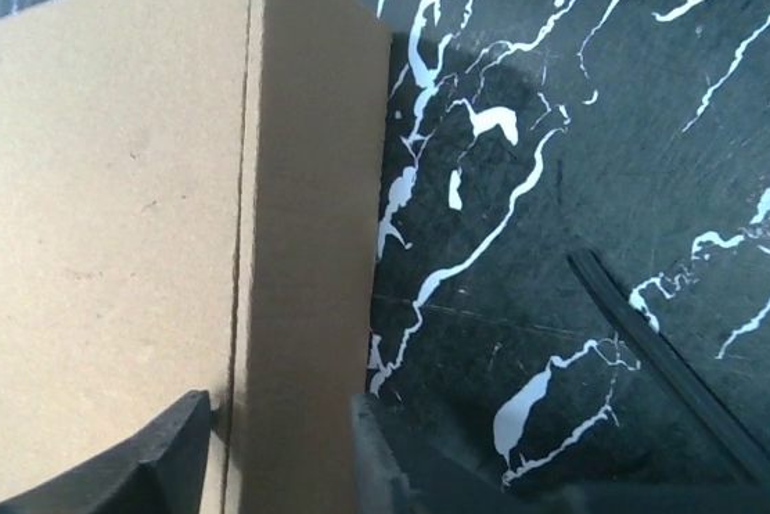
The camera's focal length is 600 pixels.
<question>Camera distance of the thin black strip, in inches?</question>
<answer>The camera is 4.7 inches from the thin black strip.</answer>
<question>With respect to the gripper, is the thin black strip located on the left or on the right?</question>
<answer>right</answer>
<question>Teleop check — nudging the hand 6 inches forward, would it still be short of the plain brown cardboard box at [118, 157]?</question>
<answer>no</answer>
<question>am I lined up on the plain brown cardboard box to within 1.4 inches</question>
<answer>no</answer>
